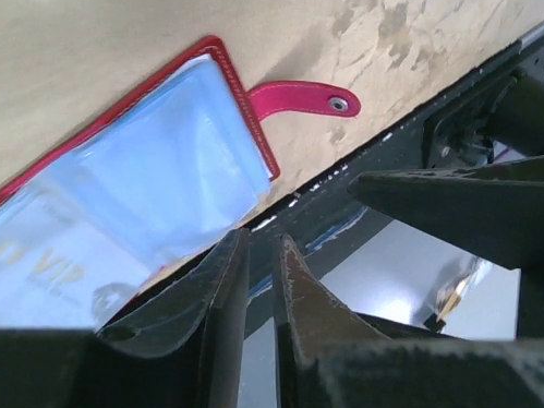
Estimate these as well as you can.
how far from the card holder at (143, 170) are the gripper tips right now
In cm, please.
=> 7.7 centimeters.
